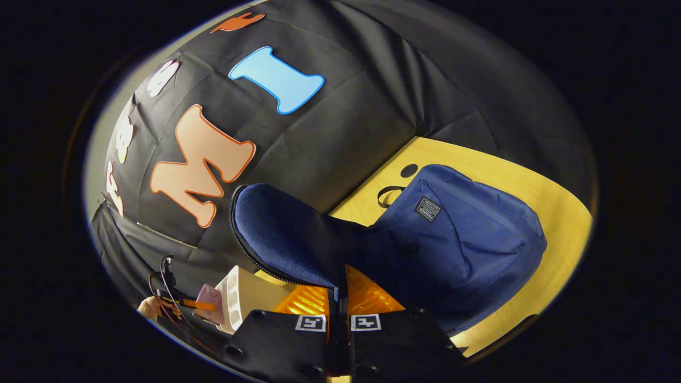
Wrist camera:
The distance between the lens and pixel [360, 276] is 11 cm.
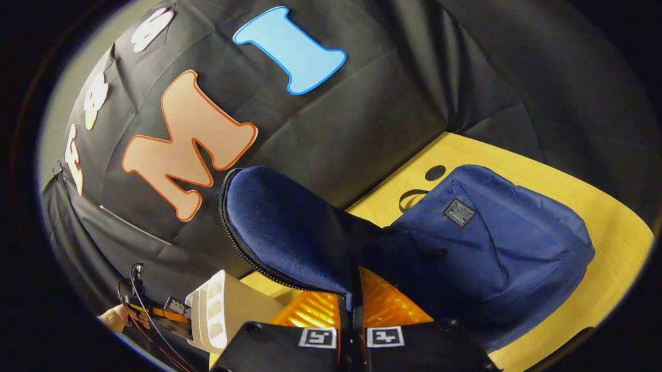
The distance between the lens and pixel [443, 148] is 54 cm.
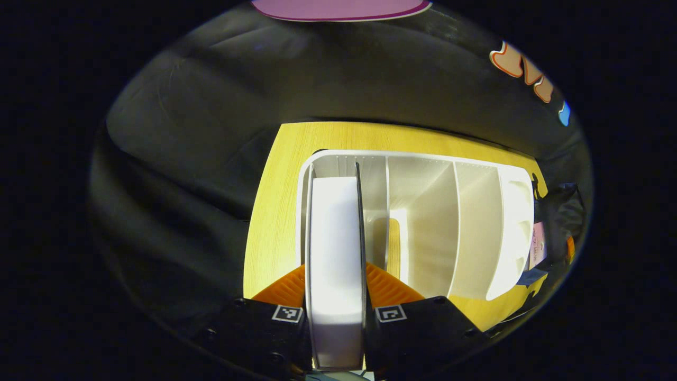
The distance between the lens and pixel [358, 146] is 42 cm.
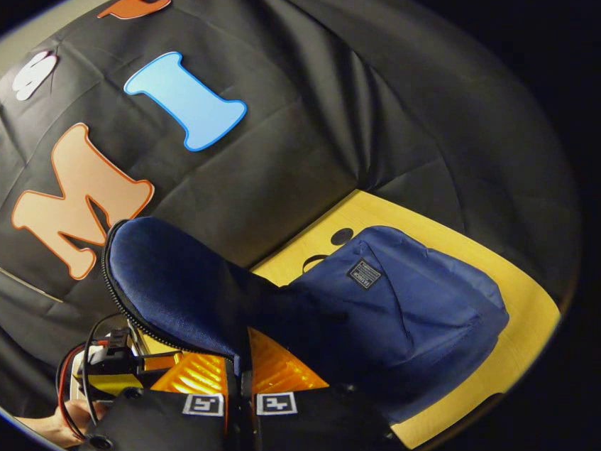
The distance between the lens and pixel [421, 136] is 68 cm.
